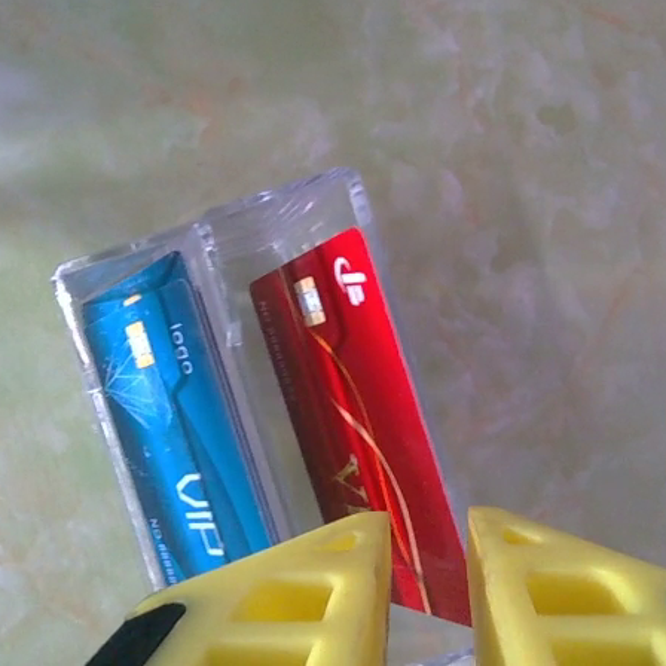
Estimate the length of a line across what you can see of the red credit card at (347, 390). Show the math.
True size ≈ 7.8 cm
Edges: (303, 256), (421, 610)
Apparent size = √((421 - 303)² + (610 - 256)²) = 373 px
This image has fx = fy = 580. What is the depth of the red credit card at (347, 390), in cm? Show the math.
Distance = focal length · true size / apparent size = 580 · 7.8 / 373 = 12.1 cm
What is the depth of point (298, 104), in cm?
17.8
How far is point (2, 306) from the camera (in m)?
0.161
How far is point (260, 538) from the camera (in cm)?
12.6
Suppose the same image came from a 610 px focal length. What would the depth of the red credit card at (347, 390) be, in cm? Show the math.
Distance = focal length · true size / apparent size = 610 · 7.8 / 373 = 12.8 cm
